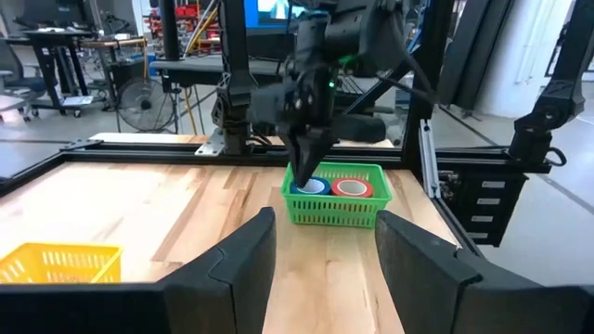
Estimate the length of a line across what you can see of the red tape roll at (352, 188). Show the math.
Real span ≈ 6.1 cm
Edges: (331, 186), (372, 188)
Span in the image = √((372 - 331)² + (188 - 186)²) = 41 px
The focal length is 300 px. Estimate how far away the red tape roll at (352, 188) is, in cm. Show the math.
Depth = focal length × real span / span in the image = 300 × 6.1 / 41 = 44.6 cm
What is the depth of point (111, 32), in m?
3.879
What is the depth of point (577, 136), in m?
3.546
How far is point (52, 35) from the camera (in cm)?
332.4
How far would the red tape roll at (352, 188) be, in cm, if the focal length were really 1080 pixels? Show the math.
Depth = focal length × real span / span in the image = 1080 × 6.1 / 41 = 160.7 cm
